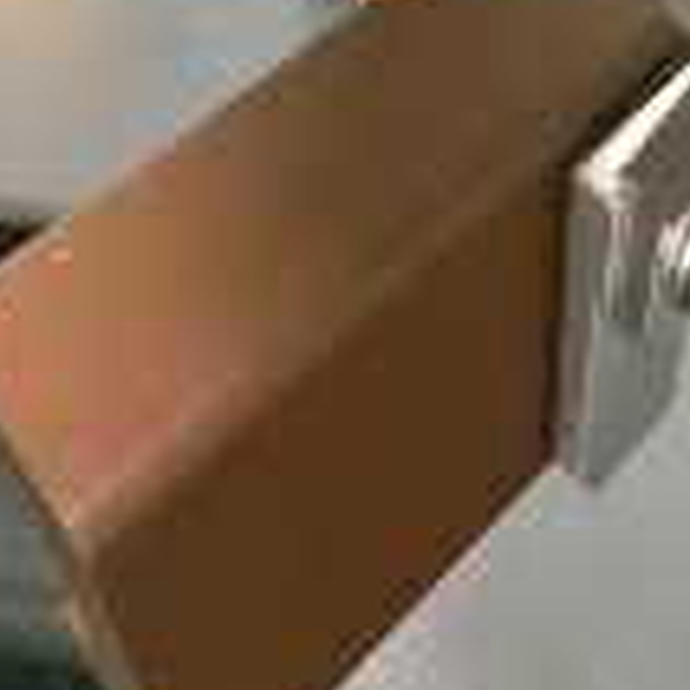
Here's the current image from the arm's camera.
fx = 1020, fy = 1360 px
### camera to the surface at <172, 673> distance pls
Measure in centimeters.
10.4 centimeters

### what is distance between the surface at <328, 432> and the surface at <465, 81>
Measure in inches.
1.3 inches

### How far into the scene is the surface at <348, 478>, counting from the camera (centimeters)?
11.0 centimeters

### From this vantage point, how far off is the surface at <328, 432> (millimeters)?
104 millimeters

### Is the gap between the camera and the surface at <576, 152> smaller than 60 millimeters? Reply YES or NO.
NO

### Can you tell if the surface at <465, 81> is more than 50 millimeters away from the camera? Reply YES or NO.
YES

